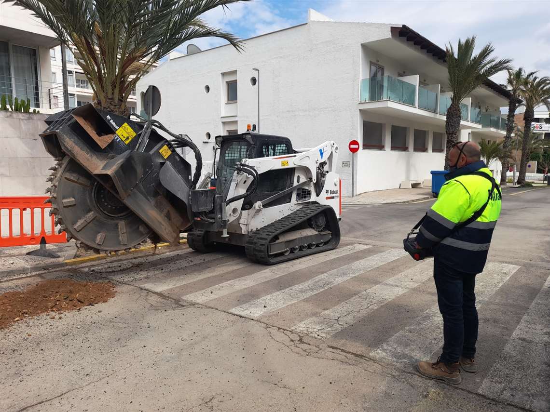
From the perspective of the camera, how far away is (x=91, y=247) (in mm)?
5379

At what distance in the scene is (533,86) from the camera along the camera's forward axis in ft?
110

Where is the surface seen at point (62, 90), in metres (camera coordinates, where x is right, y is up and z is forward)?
(-7.62, 4.16, 14.71)

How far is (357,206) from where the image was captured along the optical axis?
17.9 metres

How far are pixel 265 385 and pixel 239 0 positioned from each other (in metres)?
7.34

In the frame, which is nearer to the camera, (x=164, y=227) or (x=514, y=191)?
(x=164, y=227)

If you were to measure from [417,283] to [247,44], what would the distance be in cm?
2219

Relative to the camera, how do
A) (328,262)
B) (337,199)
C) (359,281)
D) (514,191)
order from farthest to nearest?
(514,191), (337,199), (328,262), (359,281)

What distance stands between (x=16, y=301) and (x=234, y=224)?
3538 millimetres

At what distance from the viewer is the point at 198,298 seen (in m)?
5.56

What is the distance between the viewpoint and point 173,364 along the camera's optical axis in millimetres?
3785

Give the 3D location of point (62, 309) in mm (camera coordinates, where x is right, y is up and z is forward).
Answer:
(-2646, -1294, 5105)

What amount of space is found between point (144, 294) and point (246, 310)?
159cm

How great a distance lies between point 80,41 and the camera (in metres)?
7.46

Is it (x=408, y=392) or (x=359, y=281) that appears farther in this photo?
(x=359, y=281)

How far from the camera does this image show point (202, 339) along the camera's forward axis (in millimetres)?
4289

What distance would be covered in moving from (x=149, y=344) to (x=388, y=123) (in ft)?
72.8

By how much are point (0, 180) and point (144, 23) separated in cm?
529

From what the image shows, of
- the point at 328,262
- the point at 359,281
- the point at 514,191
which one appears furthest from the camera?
the point at 514,191

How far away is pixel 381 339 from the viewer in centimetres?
433

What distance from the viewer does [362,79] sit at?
68.5ft

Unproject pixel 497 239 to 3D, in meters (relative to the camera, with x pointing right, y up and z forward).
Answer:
(5.31, -0.80, 9.78)

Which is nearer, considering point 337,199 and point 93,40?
point 93,40
